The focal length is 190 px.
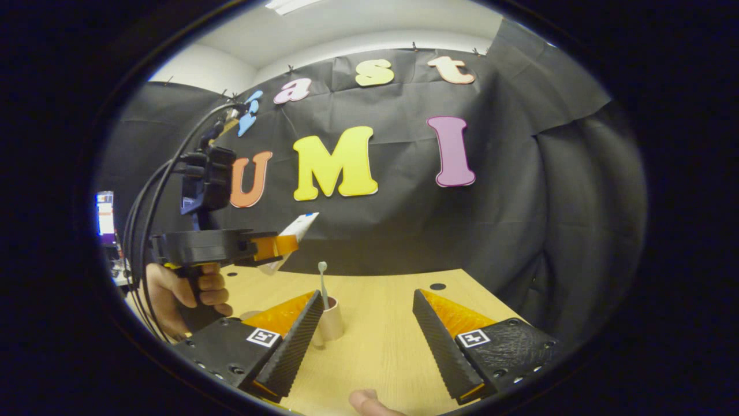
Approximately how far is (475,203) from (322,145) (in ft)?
2.16

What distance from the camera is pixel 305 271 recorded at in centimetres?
72.0

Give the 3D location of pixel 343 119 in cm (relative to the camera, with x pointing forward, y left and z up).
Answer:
(70.6, 12.4, 46.5)

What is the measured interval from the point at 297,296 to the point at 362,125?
2.513ft

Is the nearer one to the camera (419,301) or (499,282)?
(419,301)

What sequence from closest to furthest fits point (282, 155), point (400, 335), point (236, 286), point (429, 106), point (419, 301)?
point (419, 301), point (400, 335), point (236, 286), point (429, 106), point (282, 155)

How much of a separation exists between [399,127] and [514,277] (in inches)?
33.35

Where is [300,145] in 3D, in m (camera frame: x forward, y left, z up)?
(0.732, 0.317, 0.344)

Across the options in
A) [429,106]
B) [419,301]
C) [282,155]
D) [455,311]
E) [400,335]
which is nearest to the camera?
[455,311]

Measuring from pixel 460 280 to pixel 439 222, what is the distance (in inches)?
9.79

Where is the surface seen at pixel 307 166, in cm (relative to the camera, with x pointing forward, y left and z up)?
(72.2, 26.9, 22.1)

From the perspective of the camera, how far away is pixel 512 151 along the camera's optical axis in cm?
52.7

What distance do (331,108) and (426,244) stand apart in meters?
0.79

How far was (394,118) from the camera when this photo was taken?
2.162 feet

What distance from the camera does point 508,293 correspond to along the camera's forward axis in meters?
0.56

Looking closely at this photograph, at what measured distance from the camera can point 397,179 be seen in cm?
64.2

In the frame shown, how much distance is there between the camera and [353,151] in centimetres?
68.5

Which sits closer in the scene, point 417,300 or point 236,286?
point 417,300

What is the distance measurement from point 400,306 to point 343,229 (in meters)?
0.38

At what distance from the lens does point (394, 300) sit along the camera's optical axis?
474 millimetres

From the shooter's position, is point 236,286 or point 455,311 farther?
point 236,286

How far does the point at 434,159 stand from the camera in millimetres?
600

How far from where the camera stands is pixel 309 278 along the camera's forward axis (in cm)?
67.0
